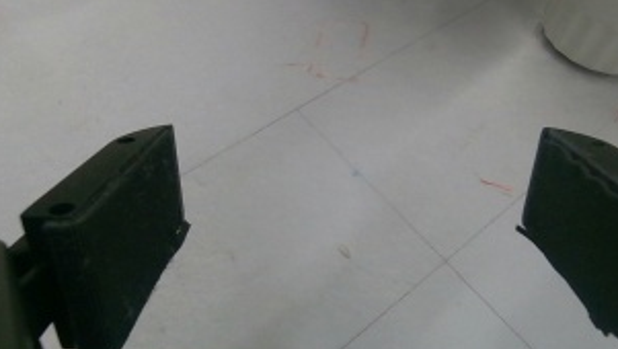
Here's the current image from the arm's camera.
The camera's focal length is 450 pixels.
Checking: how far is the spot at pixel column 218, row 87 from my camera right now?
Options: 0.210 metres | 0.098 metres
0.210 metres
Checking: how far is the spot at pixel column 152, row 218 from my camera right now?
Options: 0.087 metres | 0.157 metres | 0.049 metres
0.087 metres
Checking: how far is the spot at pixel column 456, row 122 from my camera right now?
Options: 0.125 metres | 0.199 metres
0.199 metres
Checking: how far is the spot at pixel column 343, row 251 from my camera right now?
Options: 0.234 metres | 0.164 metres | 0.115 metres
0.164 metres
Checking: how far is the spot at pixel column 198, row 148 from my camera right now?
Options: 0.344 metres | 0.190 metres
0.190 metres
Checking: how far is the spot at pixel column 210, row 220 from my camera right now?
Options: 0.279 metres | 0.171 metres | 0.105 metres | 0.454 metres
0.171 metres
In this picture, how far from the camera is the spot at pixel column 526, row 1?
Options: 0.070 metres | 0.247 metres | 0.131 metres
0.247 metres
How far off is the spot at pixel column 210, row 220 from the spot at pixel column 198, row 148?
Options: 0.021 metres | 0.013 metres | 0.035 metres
0.035 metres
